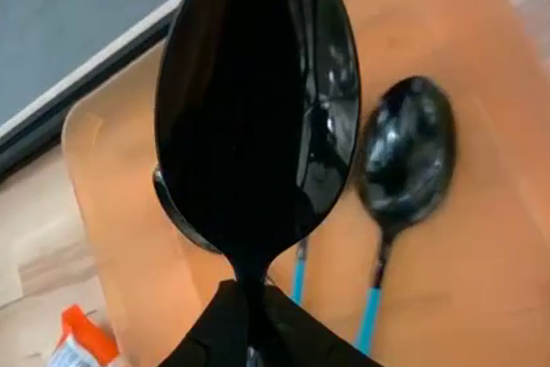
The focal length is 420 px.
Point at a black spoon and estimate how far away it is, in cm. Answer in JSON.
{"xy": [258, 118], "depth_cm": 8.9}
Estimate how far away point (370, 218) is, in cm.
20.7
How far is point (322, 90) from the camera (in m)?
0.09
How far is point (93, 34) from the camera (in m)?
1.50
